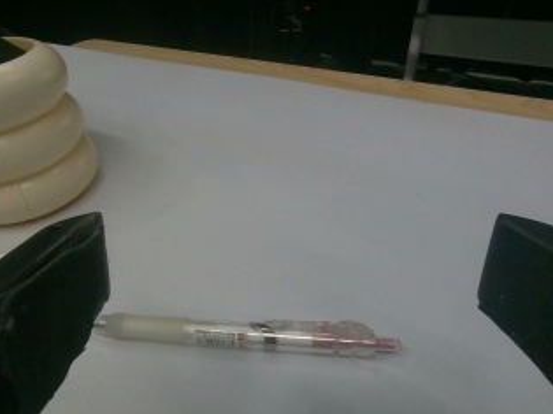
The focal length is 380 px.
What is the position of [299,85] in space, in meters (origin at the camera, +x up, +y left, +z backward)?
(0.132, -0.024, -0.415)

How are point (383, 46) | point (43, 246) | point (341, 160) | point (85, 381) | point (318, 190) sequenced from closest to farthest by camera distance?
1. point (43, 246)
2. point (85, 381)
3. point (318, 190)
4. point (341, 160)
5. point (383, 46)

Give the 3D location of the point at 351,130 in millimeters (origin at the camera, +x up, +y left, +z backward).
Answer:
(66, -64, -332)

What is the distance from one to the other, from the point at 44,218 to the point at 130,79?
10.09 inches

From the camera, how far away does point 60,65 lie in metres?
0.232

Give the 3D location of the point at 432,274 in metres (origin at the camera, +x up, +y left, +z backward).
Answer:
(-0.036, -0.083, -0.209)

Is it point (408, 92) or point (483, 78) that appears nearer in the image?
point (408, 92)

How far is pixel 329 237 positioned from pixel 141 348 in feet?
0.395

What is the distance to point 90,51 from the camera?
544mm

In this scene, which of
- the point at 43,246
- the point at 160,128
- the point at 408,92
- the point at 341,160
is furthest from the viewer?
the point at 408,92

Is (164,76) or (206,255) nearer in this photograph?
(206,255)

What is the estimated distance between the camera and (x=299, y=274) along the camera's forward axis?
0.211 m

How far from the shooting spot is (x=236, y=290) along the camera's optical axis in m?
0.203

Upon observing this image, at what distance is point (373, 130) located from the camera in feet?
1.085

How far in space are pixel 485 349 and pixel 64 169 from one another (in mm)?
261

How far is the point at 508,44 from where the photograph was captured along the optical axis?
146.6cm

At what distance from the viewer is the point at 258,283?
0.677 feet

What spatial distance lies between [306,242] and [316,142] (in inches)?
4.62

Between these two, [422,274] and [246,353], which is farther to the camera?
[422,274]

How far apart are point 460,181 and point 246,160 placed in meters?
0.155

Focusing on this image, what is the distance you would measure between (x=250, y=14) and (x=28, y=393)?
1.681 metres

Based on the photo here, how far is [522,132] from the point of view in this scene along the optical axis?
32.0cm

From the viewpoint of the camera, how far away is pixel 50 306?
2.51 inches
